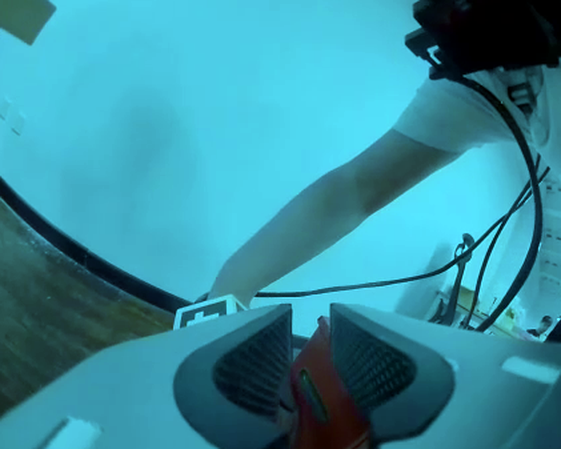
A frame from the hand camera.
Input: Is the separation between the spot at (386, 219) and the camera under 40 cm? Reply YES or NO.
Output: NO
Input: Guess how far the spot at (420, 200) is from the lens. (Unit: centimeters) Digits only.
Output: 96.4
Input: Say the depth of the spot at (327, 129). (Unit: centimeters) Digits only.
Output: 77.7
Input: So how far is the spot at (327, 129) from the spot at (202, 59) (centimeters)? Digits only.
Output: 56.6
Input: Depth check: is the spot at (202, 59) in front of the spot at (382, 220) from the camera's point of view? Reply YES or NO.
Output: YES
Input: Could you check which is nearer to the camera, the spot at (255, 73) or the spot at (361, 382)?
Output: spot at (361, 382)
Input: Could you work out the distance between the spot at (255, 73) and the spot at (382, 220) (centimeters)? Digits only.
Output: 89.5
